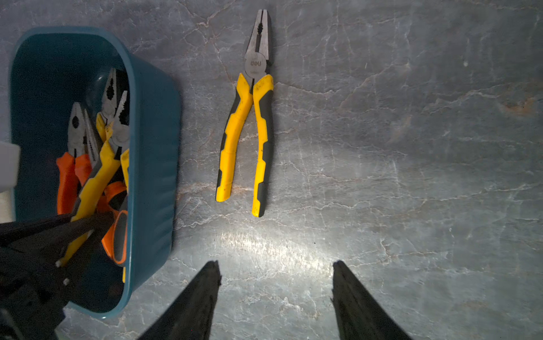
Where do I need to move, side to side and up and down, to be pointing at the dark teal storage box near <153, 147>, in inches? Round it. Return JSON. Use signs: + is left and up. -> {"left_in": 4, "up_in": 1}
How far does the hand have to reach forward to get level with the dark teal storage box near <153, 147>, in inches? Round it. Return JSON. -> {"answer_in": 4}
